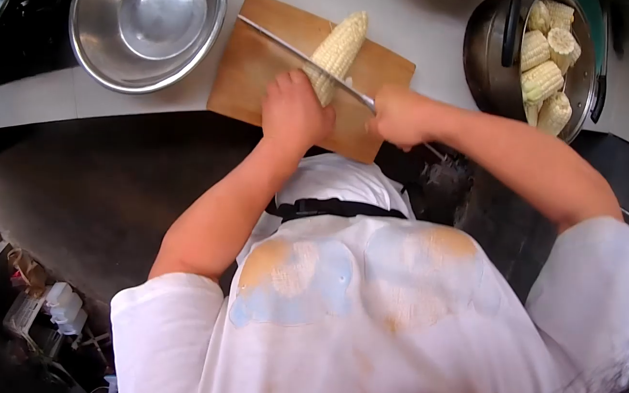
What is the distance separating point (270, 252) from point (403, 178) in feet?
4.425

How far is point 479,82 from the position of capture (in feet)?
1.502

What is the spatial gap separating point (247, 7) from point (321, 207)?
0.310 m

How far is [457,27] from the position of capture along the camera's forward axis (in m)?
0.445

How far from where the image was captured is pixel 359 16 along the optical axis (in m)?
0.370

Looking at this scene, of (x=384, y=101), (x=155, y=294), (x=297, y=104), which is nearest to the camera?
(x=155, y=294)

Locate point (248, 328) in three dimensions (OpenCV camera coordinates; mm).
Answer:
(-46, 97, 195)

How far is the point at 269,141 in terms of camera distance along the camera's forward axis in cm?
37.0

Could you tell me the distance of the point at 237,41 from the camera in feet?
1.294

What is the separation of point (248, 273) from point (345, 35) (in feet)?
1.104

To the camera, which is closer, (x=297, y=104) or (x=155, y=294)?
(x=155, y=294)

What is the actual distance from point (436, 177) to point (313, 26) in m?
1.283

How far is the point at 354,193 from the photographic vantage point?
1.352ft

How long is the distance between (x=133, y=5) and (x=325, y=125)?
37.8 cm

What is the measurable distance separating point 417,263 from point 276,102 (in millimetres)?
267

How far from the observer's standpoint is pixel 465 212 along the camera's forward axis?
169.1 cm

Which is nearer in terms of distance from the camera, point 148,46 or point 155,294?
point 155,294

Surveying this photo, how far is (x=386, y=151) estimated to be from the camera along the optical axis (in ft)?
4.588

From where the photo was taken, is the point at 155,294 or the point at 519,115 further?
the point at 519,115

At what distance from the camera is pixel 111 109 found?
0.413 meters

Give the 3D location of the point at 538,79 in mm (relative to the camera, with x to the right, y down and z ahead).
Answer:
(369, -172, 347)

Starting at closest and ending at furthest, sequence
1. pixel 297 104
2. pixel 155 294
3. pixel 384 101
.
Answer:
pixel 155 294 → pixel 384 101 → pixel 297 104

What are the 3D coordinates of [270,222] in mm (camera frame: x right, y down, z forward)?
(-65, 40, 433)
